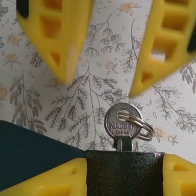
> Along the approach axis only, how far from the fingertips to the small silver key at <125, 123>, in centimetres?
1.4 cm along the approach axis.
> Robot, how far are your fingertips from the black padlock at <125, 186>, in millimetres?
The black padlock at <125, 186> is 9 mm away.
